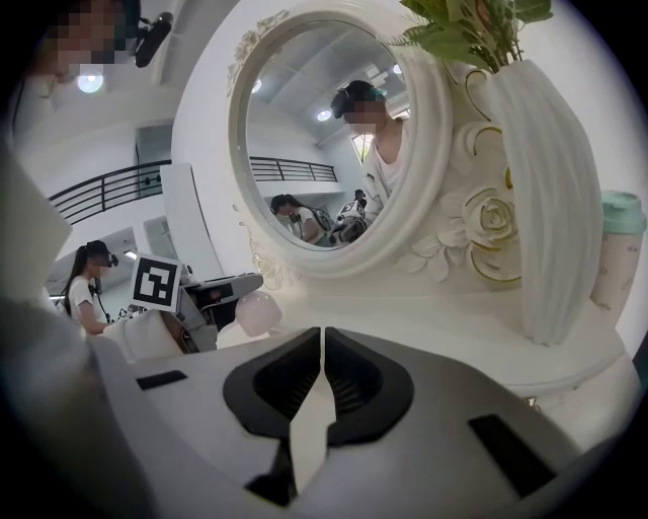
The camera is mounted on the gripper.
- How far does the camera sit from the bottle at (260, 311), in inches? Leave out the unit.
= 9.1
- Estimate the camera's range to point (217, 329). Use inches. Leave out the unit.
= 7.3
- Work out how far point (409, 197) is from the camera's viewpoint. Use inches. Leave out the unit.
= 6.3
- Measure the straight-line distance from the bottle at (260, 311) to point (421, 209). Use inches. Leave out the unit.
= 10.7
- camera distance: point (415, 264) less than point (421, 209)?
= No.
- Check whether the distance from the camera to point (415, 269) is below 4 in.
= No.
- What is the distance between the camera and point (215, 305), in inches? Leave out the unit.
= 7.3
